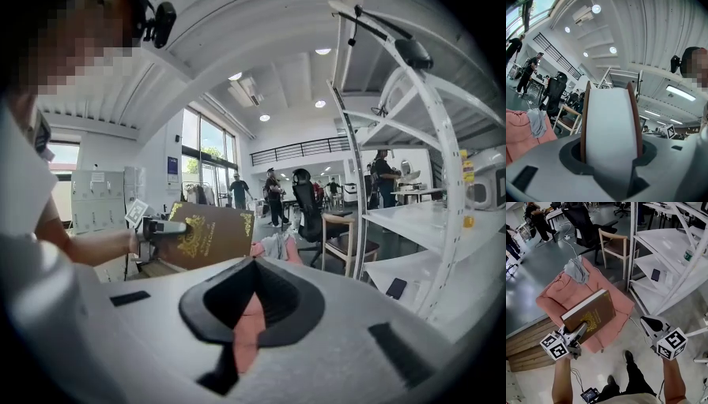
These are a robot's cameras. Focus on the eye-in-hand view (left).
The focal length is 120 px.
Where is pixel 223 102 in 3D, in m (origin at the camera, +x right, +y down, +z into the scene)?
(-1.365, -4.360, 4.456)

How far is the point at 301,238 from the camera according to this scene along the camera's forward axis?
82.64 inches

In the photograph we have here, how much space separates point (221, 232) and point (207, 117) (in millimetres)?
5901

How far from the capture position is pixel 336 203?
5154 mm

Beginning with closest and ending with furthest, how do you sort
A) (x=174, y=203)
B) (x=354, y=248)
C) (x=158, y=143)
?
(x=174, y=203)
(x=354, y=248)
(x=158, y=143)

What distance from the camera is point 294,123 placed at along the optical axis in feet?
19.380

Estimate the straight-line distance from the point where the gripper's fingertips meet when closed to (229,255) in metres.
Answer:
0.145

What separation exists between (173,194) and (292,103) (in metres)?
7.255

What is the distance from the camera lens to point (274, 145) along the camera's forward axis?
6.520 metres

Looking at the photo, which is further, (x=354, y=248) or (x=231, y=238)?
(x=354, y=248)

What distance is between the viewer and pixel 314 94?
4756 mm

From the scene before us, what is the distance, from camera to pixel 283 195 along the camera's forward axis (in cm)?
319.7

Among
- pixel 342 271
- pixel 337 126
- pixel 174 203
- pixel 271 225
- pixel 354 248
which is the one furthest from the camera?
pixel 337 126

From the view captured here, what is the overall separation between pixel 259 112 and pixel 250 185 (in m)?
4.197

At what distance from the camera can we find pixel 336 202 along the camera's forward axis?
510.4 centimetres

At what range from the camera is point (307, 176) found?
1.181 meters

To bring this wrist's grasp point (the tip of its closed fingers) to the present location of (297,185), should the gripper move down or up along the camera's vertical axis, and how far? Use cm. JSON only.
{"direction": "up", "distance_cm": 21.1}

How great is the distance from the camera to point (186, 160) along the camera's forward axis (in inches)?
137.86

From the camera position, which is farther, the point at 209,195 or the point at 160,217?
the point at 209,195

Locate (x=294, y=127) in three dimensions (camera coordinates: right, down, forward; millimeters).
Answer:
(2313, -4043, 5942)

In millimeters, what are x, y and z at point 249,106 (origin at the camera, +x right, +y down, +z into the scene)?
(-170, -4834, 5335)

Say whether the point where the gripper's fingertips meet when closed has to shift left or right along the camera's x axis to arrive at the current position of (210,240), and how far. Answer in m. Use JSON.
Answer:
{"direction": "left", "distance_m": 0.085}

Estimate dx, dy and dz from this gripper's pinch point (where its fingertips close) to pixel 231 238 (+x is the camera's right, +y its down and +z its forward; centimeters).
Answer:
(-4.0, 3.2, 13.6)

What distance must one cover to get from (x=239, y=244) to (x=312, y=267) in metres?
1.356

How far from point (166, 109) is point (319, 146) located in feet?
21.767

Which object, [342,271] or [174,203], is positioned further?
[342,271]

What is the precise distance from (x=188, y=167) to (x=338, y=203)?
656.4 cm
